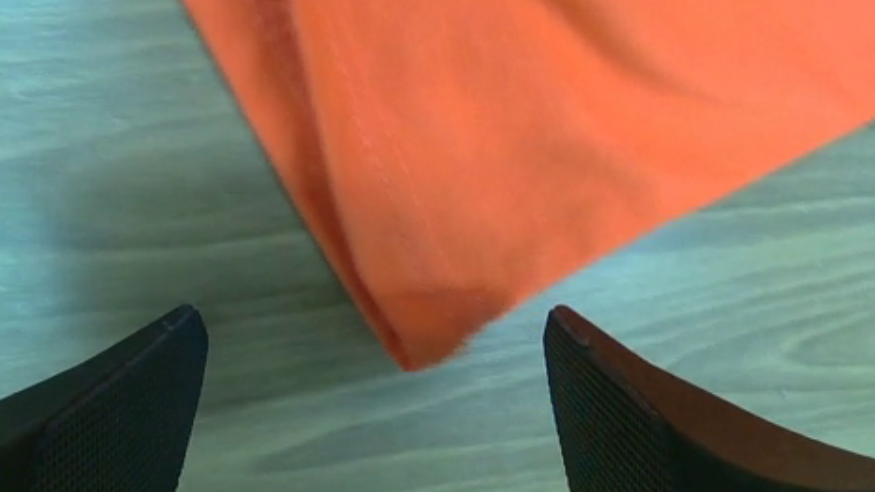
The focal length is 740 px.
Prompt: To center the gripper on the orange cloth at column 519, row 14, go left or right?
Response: Right

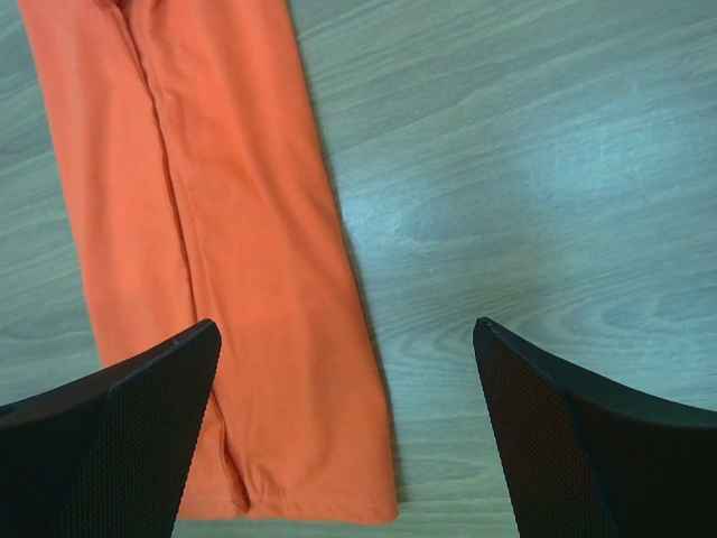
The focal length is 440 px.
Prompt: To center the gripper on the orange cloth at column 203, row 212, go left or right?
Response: Left

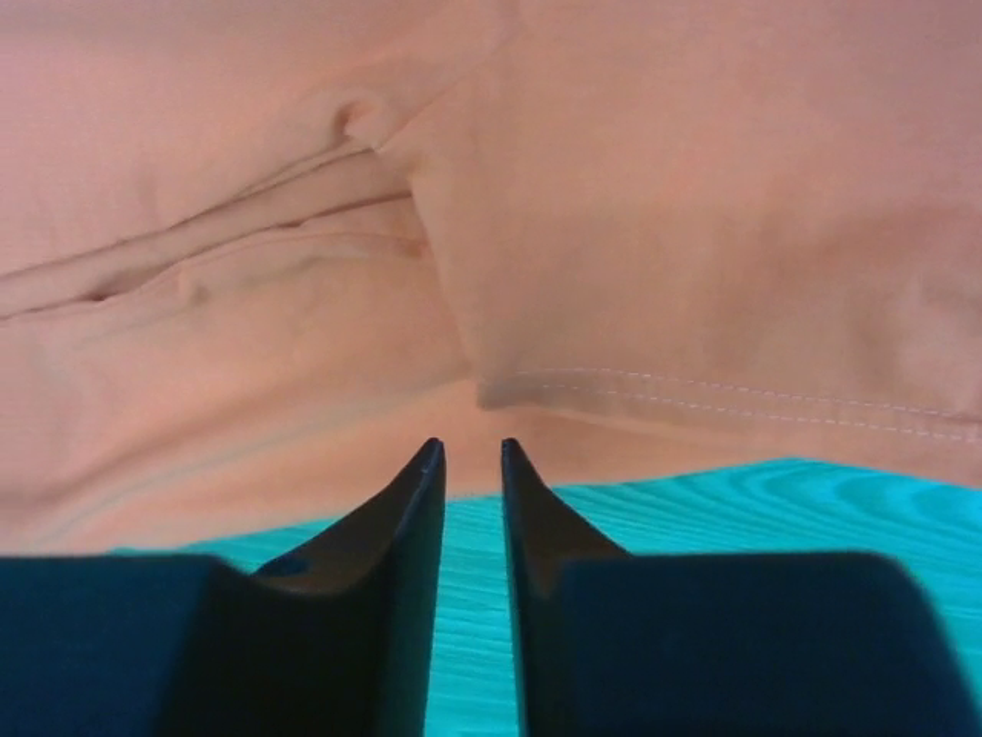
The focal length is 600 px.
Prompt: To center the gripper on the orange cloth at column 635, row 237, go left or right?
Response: Right

